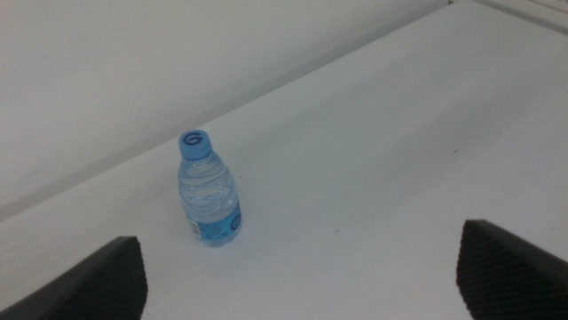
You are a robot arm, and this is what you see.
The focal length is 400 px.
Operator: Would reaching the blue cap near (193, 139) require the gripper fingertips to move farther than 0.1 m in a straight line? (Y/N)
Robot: Y
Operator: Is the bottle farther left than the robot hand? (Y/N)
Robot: Y
